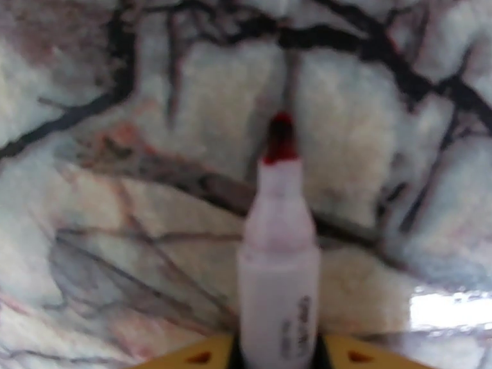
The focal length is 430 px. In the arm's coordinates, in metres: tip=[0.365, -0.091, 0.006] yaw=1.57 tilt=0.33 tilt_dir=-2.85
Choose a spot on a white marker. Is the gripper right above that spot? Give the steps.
White marker: pixel (279, 255)
Going straight down, the gripper lands at: (259, 335)
Offset right in the image ~ 0.006 m
Offset up in the image ~ 0.028 m
Image right, in the arm's axes = (cos(yaw), sin(yaw)) = (cos(1.57), sin(1.57)) = (0.001, 1.000)
Image up, in the arm's axes = (-sin(yaw), cos(yaw)) = (-1.000, 0.001)
Move = offset right * image right + offset up * image up = 0.006 * (0.001, 1.000) + 0.028 * (-1.000, 0.001) = (-0.028, 0.006) m
Goal = tip + move = (0.365, -0.091) + (-0.028, 0.006) = (0.337, -0.085) m
Length of the move = sqrt((-0.028)**2 + 0.006**2) = 0.029 m
Lined up (within 0.02 m)? 0.029 >= 0.02, so no
